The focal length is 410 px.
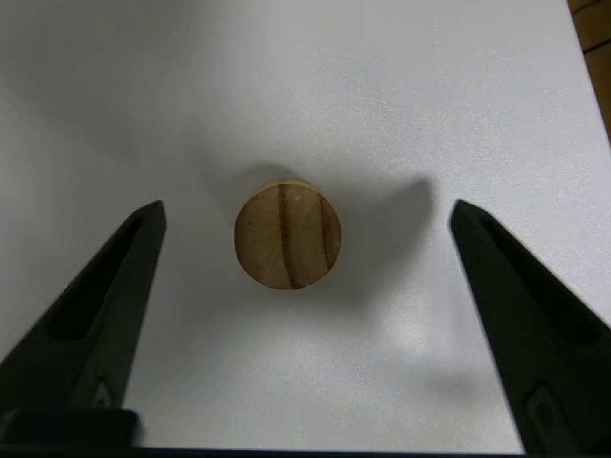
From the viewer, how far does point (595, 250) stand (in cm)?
15.6

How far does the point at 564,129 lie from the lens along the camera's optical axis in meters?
0.15

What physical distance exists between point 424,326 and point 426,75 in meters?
0.09

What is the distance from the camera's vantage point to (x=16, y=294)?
0.473 ft

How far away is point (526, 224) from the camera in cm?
15.3

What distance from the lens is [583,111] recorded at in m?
0.15

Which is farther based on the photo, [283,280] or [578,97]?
[578,97]

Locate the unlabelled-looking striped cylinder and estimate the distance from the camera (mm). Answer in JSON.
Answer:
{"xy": [287, 236], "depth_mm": 124}

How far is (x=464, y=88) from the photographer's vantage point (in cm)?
14.4

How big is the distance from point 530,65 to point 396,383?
0.12 m

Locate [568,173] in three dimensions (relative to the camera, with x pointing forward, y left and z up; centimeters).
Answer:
(15.1, -9.1, 1.9)

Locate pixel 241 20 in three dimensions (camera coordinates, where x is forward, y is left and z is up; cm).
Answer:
(13.5, 2.1, 6.9)

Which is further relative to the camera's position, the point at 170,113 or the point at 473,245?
the point at 170,113

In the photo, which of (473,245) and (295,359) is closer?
(473,245)

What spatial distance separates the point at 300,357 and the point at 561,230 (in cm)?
10.4

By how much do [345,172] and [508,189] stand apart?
2.27 inches

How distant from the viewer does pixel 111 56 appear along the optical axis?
134 mm

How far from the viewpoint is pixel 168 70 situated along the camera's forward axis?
0.14m
